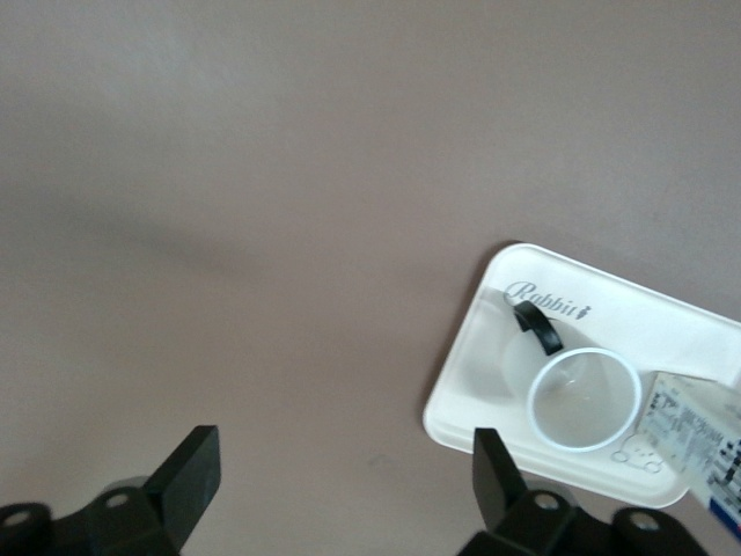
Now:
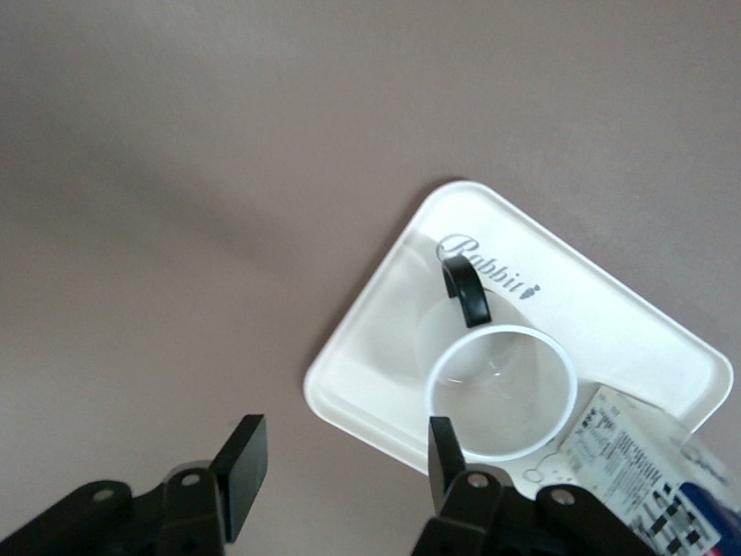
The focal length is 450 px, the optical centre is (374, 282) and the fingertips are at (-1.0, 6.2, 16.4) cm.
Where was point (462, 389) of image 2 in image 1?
[548, 399]
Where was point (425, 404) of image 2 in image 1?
[528, 417]
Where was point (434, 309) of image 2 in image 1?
[513, 342]
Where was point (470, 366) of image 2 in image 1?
[551, 379]
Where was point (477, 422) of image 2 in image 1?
[568, 423]
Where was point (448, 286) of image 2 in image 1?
[521, 324]
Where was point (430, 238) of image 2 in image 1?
[497, 289]
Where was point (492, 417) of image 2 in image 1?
[578, 417]
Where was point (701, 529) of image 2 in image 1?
out of view
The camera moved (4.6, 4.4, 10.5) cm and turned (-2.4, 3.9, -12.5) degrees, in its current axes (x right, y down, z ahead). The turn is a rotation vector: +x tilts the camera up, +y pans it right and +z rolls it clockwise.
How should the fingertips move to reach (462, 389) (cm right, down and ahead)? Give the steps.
Same point in image 1: (548, 399)
Lens distortion: small, but the parallax is too slight for a reliable depth
Estimated depth: about 36.0 cm
Right of the camera = (x - centre x) * depth / focal length = (462 - 374) * 36.0 / 450 = 7.0 cm
Down from the camera = (y - centre y) * depth / focal length = (389 - 282) * 36.0 / 450 = 8.6 cm
Offset = (right, down, depth) - fingertips = (7.0, 8.6, 36.0) - (-1.0, 6.2, 16.4) = (8.0, 2.4, 19.6) cm
Would the fingertips close on that exact spot? no
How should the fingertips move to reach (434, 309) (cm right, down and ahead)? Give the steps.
Same point in image 1: (513, 342)
Lens distortion: small
Without the rotation = (513, 342) rotated by (2.4, -3.9, 12.5) degrees = (466, 347)
Disparity in y = 347 - 309 = 38 px
Pixels from centre = 347 - 282 = 65 px
Depth = (focal length * move down - pixels from centre * move ahead) / disparity = (450 * 4.4 - 65 * 10.5) / 38 = (1980 - 682.5) / 38 = 1297.5 / 38 = 34.1 cm
Right of the camera = (x - centre x) * depth / focal length = (434 - 374) * 34.1 / 450 = 4.5 cm
Down from the camera = (y - centre y) * depth / focal length = (309 - 282) * 34.1 / 450 = 2.0 cm
Offset = (right, down, depth) - fingertips = (4.5, 2.0, 34.1) - (-1.0, 6.2, 16.4) = (5.5, -4.2, 17.7) cm
Would the fingertips close on that exact spot? no
